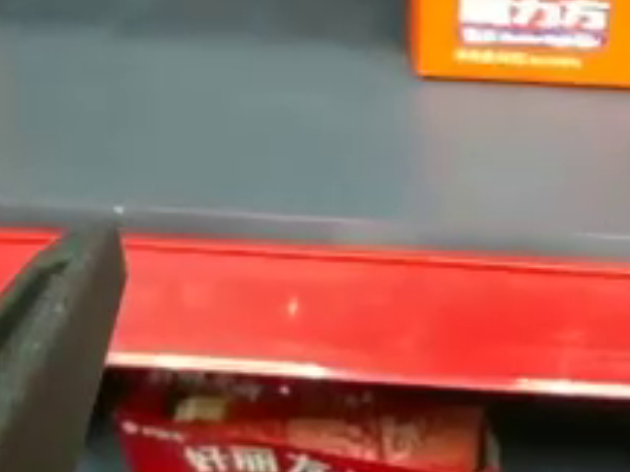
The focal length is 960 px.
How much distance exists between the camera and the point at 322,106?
0.314m

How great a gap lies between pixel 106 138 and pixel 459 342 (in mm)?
127

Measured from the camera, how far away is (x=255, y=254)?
0.265m

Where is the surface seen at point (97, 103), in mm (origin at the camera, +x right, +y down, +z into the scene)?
(-69, -43, 325)

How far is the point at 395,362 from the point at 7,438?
19.3cm

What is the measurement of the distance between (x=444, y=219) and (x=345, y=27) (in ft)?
0.390

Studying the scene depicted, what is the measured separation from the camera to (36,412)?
97 millimetres

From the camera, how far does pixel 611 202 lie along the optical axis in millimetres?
269

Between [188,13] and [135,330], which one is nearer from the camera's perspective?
[135,330]

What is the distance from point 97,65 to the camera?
34.6 cm

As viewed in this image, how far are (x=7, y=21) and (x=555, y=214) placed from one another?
0.225 meters

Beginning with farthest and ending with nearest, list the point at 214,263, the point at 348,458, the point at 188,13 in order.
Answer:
the point at 348,458 > the point at 188,13 > the point at 214,263

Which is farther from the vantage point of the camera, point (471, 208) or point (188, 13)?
point (188, 13)

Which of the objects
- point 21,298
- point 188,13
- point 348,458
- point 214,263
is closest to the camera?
point 21,298

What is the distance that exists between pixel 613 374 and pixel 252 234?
0.111 m

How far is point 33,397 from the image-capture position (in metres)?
0.096

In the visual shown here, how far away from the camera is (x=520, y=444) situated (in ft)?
2.137

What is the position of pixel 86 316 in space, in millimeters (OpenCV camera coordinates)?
(-25, 9, 112)

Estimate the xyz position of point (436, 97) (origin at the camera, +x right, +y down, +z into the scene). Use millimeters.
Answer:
(41, -45, 315)

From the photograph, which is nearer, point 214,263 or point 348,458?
point 214,263

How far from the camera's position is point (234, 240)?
0.270 meters

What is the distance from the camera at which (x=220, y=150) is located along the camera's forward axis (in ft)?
0.976
